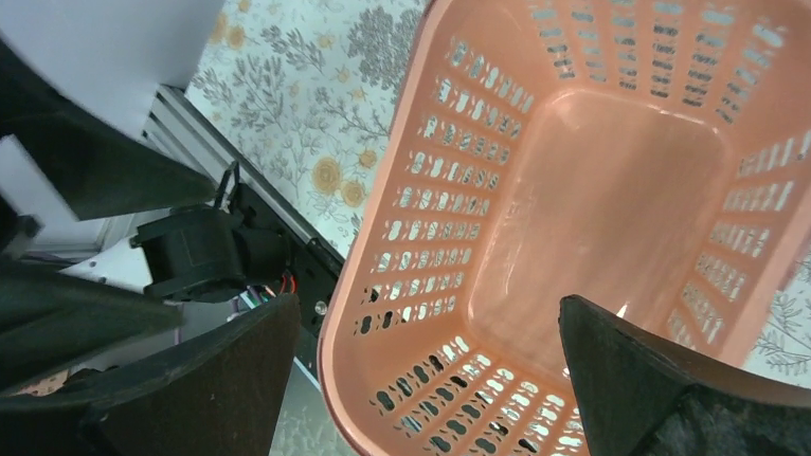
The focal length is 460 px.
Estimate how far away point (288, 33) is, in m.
0.504
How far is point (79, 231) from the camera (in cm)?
65.4
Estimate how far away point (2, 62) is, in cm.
19.5
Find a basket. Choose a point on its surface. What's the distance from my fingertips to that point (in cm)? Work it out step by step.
Where the fingertips would meet: at (428, 305), depth ≈ 14.9 cm
Basket: at (630, 140), depth ≈ 35.2 cm
Forward = object depth − fingertip depth = 35.2 − 14.9 = 20.3 cm
Right of the fingertips ≈ 15.5 cm
Down from the fingertips ≈ -10.2 cm
Total distance = √(forward² + right² + down²) = √(20.3² + 15.5² + (-10.2)²) = 27.5 cm
